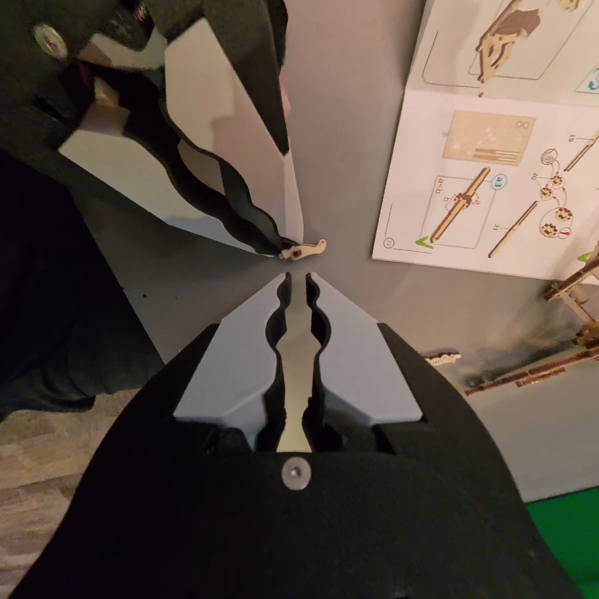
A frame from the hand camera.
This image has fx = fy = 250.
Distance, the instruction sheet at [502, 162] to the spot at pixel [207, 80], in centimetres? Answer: About 15.2 cm.
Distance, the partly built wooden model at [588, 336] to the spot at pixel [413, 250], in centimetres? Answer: About 10.3 cm.
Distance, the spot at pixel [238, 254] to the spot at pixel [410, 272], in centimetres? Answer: About 11.2 cm.
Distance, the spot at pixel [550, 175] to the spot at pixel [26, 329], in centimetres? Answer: About 34.5 cm.
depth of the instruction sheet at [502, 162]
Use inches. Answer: Roughly 5.4 in from the viewpoint.
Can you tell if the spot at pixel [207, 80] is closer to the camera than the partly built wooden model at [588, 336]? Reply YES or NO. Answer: YES.
